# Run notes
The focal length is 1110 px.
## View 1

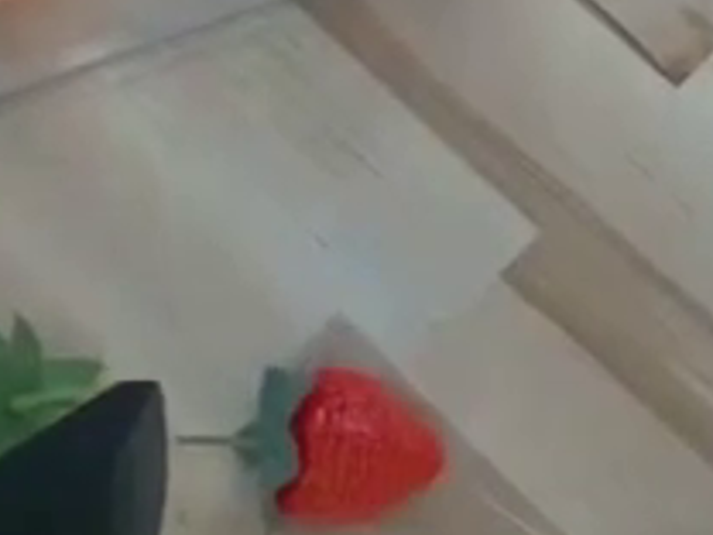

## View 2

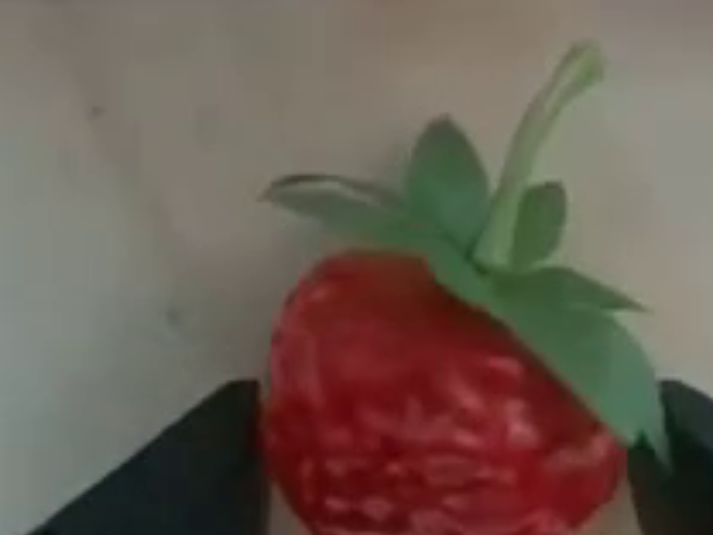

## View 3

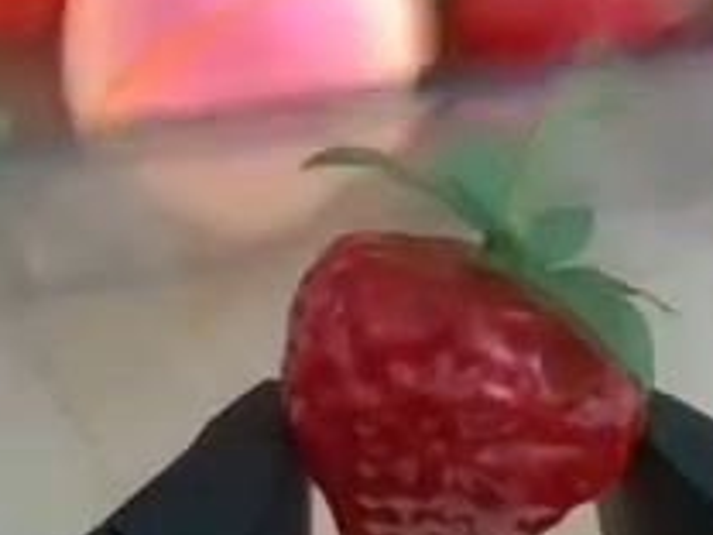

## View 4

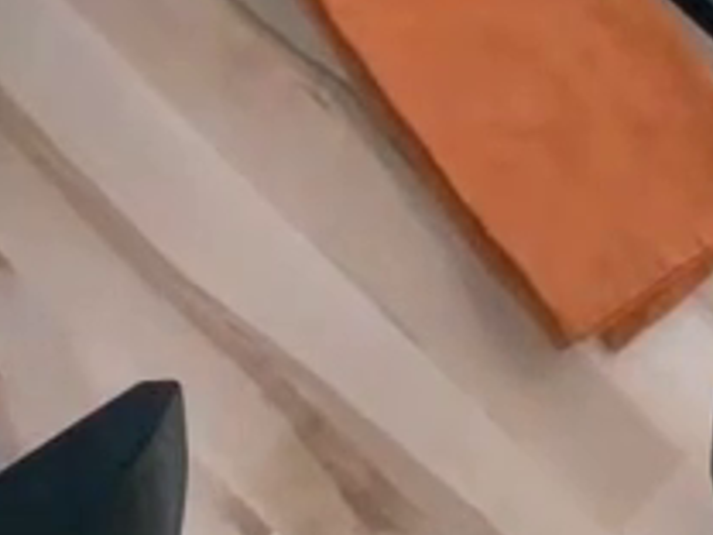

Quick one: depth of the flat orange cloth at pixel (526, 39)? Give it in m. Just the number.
0.457
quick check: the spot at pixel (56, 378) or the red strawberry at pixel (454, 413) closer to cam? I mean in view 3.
red strawberry at pixel (454, 413)
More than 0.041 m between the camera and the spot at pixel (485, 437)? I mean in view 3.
yep
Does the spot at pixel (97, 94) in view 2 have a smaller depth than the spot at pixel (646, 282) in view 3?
yep
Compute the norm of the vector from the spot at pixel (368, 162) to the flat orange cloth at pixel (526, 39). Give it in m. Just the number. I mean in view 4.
0.083
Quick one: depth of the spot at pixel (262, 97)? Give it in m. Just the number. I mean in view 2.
0.110
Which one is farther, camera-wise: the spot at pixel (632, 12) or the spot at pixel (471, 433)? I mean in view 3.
spot at pixel (632, 12)
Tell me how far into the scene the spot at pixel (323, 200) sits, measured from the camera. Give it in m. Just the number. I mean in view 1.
0.252
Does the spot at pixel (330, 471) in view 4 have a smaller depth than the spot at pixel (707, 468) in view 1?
nope
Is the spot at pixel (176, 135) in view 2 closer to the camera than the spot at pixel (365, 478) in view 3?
nope
